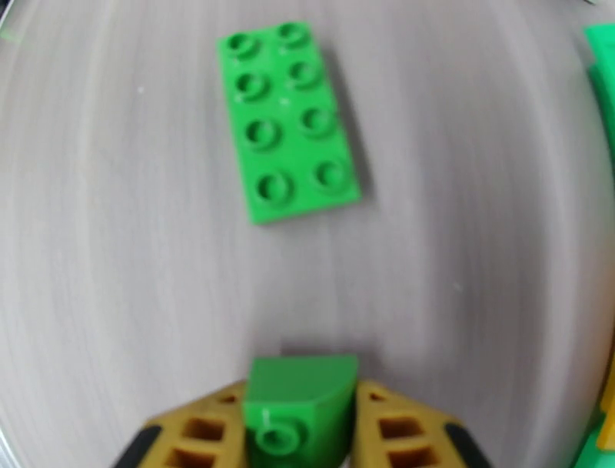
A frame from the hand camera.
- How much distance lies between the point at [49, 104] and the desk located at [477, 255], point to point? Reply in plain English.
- The actual distance between the point at [49, 104] and the desk located at [477, 255] is close to 7.8 in.
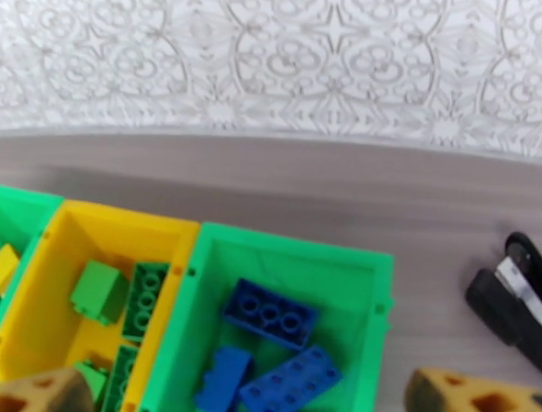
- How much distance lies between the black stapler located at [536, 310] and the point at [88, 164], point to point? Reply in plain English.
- The actual distance between the black stapler located at [536, 310] and the point at [88, 164] is close to 18.1 in.
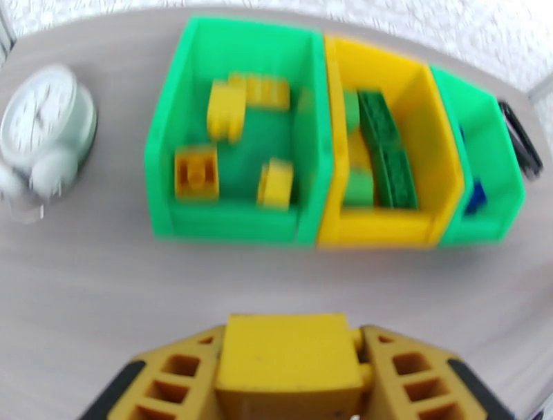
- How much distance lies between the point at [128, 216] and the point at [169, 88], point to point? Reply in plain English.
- The actual distance between the point at [128, 216] and the point at [169, 88] is close to 4.4 in.
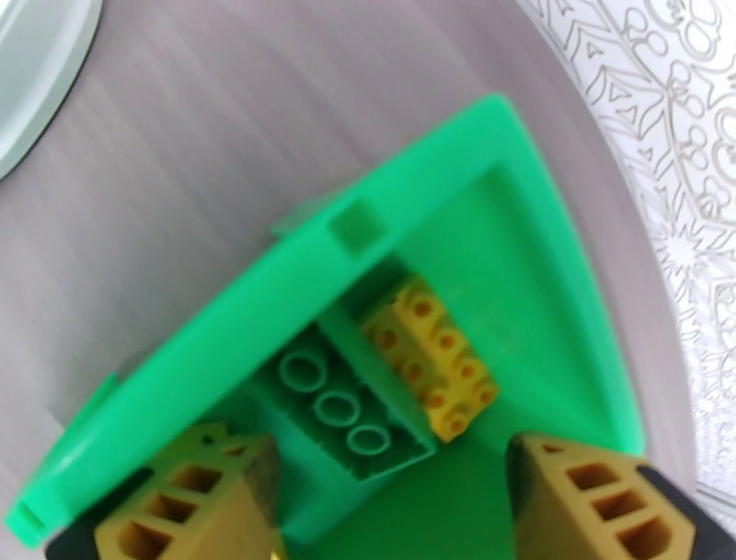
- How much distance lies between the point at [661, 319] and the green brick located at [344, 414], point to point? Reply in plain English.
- The actual distance between the point at [661, 319] and the green brick located at [344, 414] is close to 9.5 in.
